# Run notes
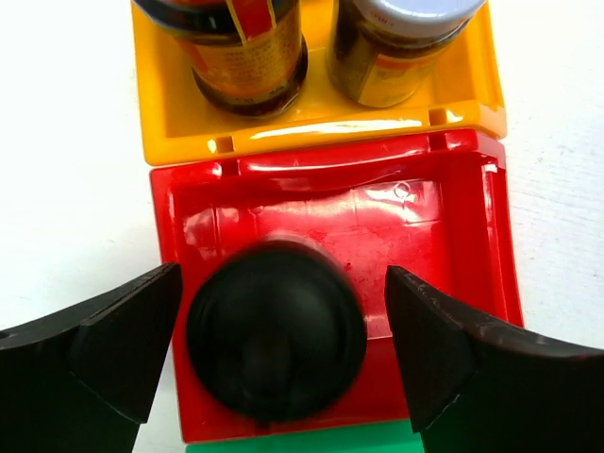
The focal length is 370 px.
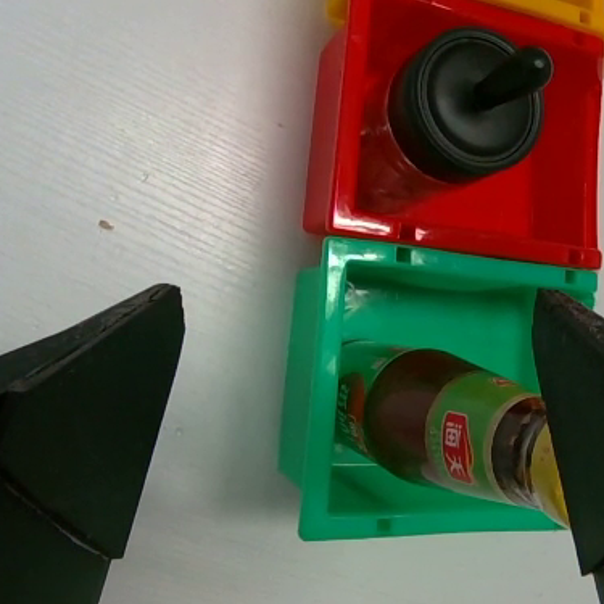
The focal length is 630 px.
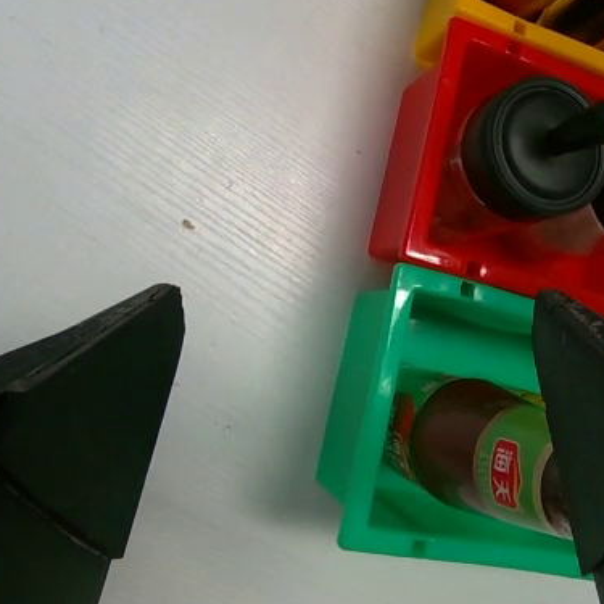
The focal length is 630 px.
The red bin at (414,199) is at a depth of 0.282 meters.
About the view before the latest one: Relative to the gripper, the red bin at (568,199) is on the right.
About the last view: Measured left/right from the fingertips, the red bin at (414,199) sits 0.021 meters right.
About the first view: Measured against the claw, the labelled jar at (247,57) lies left.
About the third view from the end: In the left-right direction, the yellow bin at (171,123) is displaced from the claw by 0.049 meters left.
